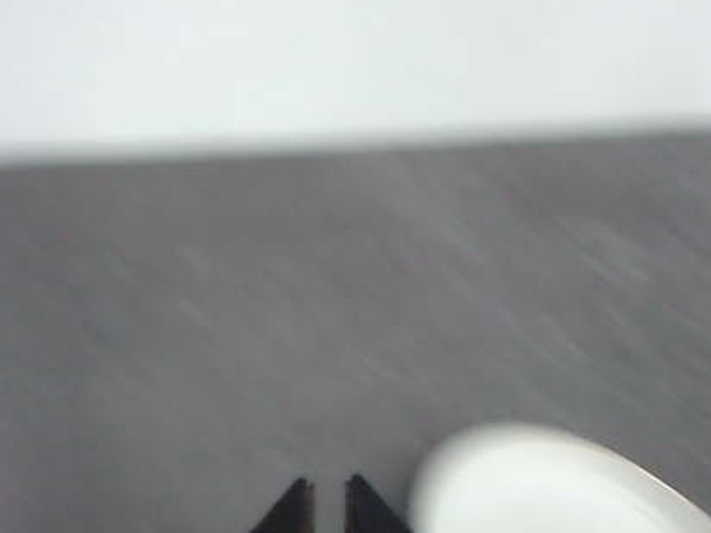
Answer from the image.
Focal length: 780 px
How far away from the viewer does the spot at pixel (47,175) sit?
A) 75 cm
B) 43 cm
A)
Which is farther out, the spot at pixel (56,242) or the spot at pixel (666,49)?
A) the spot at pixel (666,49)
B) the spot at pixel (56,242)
A)
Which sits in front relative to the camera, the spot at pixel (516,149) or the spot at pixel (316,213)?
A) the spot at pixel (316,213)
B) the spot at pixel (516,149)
A)
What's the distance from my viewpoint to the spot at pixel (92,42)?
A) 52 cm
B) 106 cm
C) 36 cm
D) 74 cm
D)
